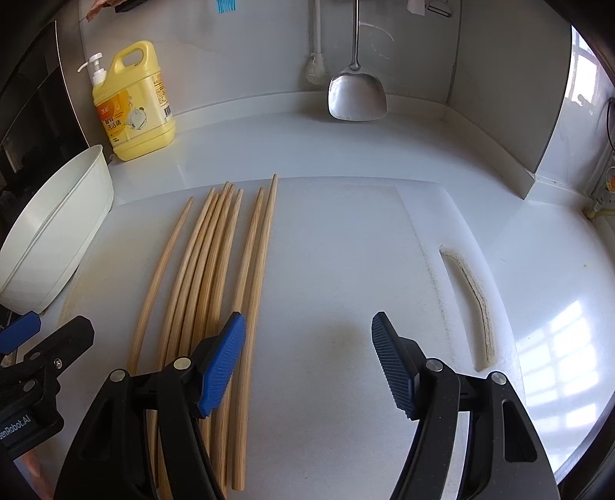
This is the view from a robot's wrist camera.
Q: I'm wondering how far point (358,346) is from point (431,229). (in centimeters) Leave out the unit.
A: 12
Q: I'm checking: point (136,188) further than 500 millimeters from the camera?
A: No.
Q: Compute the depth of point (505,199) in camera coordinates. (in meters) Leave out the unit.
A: 0.22
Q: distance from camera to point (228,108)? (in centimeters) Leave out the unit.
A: 35
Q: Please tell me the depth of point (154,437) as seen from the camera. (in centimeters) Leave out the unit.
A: 8
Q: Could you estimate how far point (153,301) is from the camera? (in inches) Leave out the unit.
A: 6
